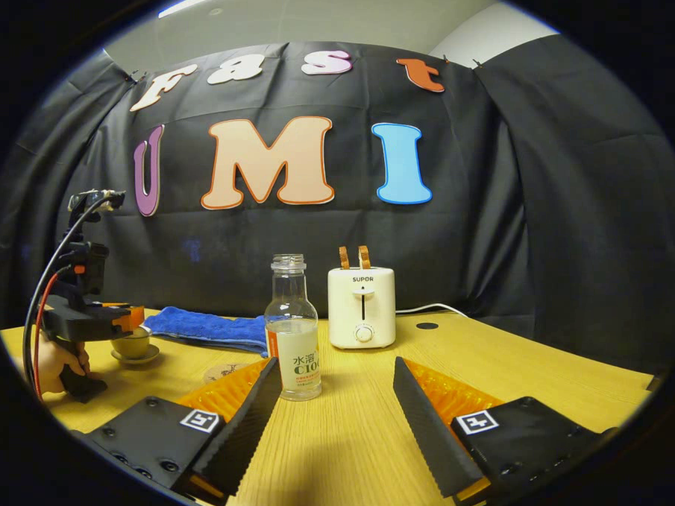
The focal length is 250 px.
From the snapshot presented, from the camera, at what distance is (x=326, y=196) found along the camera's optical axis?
66.8 cm

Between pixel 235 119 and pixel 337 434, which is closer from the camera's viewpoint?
pixel 337 434

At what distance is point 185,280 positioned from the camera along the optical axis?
636 mm

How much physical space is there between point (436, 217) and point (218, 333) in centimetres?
69.0

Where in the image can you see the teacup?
(133, 346)

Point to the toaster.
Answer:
(361,305)

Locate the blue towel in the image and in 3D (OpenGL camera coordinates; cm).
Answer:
[209, 328], at (-27.1, -17.7, -42.7)

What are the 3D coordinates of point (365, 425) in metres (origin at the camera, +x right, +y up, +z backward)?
(0.029, -0.217, -0.199)

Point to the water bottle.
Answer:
[292,331]

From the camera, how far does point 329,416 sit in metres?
0.219

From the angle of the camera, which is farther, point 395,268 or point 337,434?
point 395,268

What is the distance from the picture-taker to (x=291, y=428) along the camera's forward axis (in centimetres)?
19.2

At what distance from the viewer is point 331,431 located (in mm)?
189

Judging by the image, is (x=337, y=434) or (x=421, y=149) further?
(x=421, y=149)

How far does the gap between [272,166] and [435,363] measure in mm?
697

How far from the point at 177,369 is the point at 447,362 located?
0.470 meters

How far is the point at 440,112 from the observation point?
72.7cm

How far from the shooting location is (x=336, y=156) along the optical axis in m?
0.677

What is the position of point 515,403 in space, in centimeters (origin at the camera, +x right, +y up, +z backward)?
(7.5, -7.2, -6.0)

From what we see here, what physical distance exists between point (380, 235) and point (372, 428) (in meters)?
0.575

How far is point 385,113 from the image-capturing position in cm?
70.4
